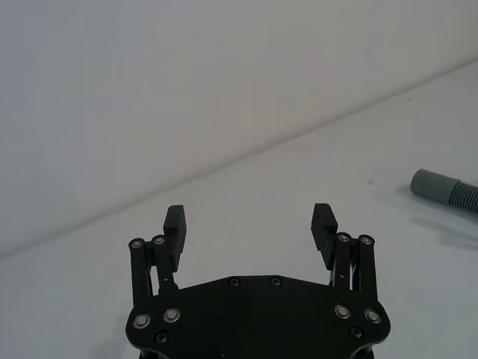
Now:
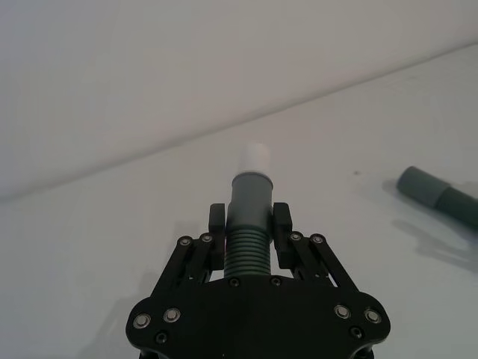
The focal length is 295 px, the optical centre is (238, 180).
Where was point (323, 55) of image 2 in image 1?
[324, 86]
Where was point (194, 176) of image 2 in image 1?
[222, 199]
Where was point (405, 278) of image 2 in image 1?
[430, 267]
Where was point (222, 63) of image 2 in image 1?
[237, 101]
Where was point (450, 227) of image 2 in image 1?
[468, 220]
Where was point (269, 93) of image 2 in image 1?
[281, 123]
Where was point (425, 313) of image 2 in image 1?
[455, 295]
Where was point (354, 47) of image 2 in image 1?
[352, 76]
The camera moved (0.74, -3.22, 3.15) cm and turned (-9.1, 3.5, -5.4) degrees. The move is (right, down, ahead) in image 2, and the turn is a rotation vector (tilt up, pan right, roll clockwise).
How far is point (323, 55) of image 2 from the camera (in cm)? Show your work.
Same point in image 1: (324, 86)
Lens distortion: small
With the camera's turn undone = (324, 86) rotated by (9.1, -3.5, 5.4) degrees = (321, 42)
Disparity in y = 42 − 55 = -13 px
Pixels from centre = 42 − 180 = -138 px
Depth = (focal length × move down − pixels from centre × move ahead) / disparity = (295 × (-3.22) − (-138) × 3.15) / (-13) = (-949.9 − (-434.7)) / (-13) = -515.2 / (-13) = 39.6 cm
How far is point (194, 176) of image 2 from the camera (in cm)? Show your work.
Same point in image 1: (222, 199)
Lens distortion: small
With the camera's turn undone = (222, 199) rotated by (9.1, -3.5, 5.4) degrees = (204, 150)
Disparity in y = 150 − 176 = -26 px
Pixels from centre = 150 − 180 = -30 px
Depth = (focal length × move down − pixels from centre × move ahead) / disparity = (295 × (-3.22) − (-30) × 3.15) / (-26) = (-949.9 − (-94.5)) / (-26) = -855.4 / (-26) = 32.9 cm
